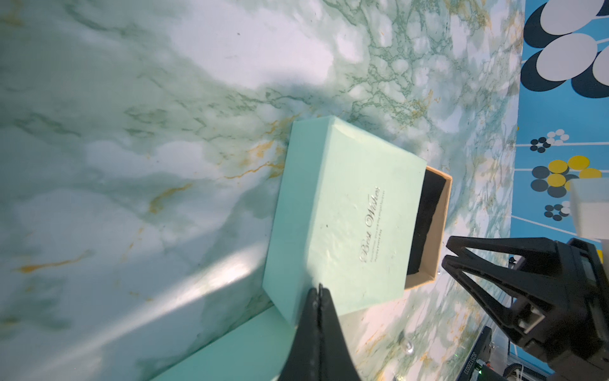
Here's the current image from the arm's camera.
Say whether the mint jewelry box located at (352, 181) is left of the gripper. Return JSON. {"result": false}
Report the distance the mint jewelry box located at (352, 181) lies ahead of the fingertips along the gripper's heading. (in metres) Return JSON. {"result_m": 0.035}
